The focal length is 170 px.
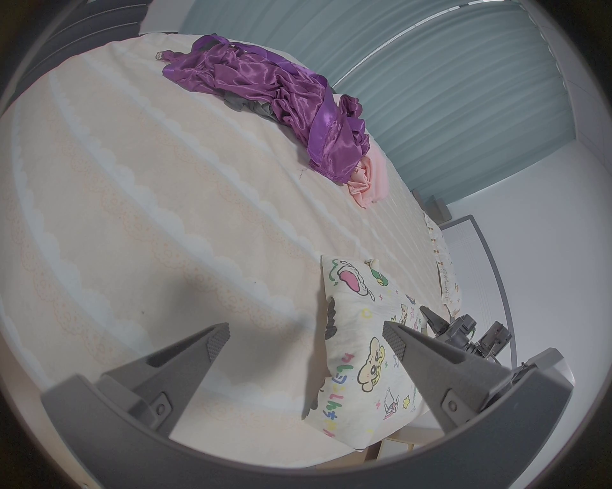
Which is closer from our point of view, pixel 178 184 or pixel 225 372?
pixel 225 372

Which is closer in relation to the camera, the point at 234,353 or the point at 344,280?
the point at 234,353

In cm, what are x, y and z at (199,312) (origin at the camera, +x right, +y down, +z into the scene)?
(-7.2, 4.7, 9.7)

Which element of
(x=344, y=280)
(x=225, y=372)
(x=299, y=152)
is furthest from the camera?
(x=299, y=152)

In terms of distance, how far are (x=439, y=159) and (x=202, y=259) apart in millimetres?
1886

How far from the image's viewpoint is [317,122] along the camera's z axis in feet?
0.726

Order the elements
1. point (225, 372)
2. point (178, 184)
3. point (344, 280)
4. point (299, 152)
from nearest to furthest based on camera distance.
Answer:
point (225, 372)
point (178, 184)
point (344, 280)
point (299, 152)

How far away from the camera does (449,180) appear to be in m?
1.282

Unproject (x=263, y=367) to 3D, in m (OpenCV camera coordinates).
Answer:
(-0.032, 0.097, 0.109)

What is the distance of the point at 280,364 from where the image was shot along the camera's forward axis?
119mm

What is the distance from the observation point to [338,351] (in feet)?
0.393

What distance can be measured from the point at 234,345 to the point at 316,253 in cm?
12.8

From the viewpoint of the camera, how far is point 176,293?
91 mm

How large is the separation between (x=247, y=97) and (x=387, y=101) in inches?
55.79

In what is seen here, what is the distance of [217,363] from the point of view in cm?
9.1

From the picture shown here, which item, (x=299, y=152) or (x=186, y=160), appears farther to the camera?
(x=299, y=152)

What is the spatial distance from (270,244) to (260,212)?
0.112 feet

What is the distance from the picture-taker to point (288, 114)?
0.729ft

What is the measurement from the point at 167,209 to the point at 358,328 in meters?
0.181

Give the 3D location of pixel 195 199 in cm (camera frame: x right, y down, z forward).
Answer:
(-9.1, -3.8, 12.0)

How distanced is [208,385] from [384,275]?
31.6 cm

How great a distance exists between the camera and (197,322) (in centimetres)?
9.4

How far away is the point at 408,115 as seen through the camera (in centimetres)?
99.2
